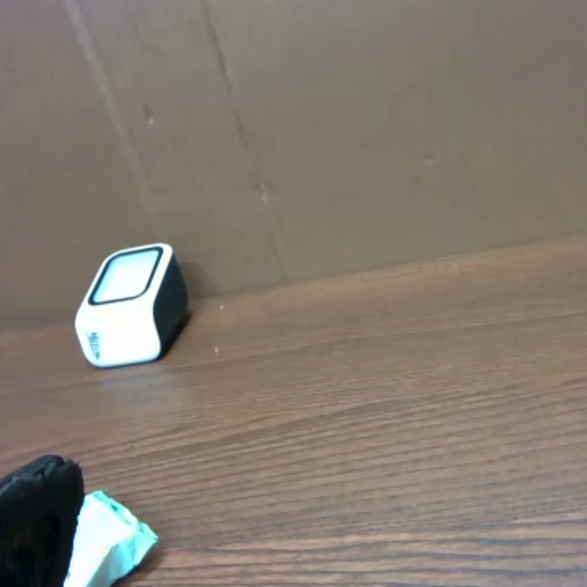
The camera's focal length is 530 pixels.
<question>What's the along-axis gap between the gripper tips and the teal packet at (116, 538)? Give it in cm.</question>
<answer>14.4cm along the approach axis.</answer>
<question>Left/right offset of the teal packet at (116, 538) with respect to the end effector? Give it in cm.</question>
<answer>13.7cm to the left or so.</answer>
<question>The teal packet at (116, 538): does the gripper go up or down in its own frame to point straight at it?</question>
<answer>It's down.</answer>
